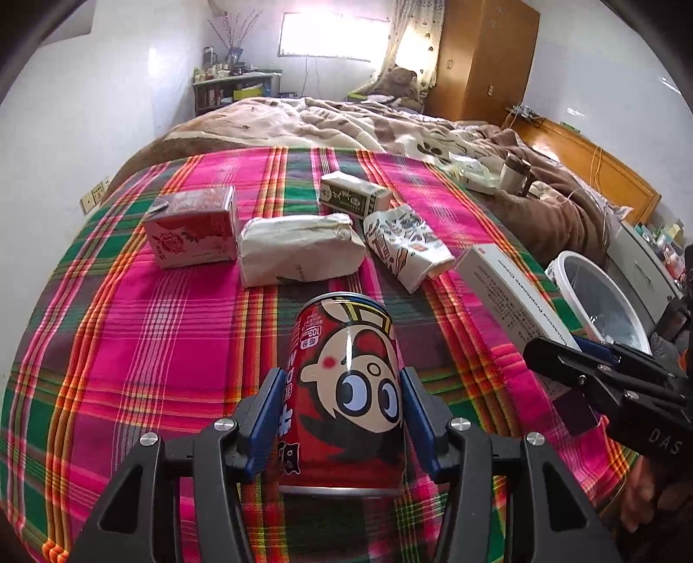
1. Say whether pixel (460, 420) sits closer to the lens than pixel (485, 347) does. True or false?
True
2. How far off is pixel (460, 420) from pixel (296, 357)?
6.7 cm
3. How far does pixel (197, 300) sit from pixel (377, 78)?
259.4 cm
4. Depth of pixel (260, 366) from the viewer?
14.5 cm
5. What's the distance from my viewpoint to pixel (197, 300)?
16.8 cm
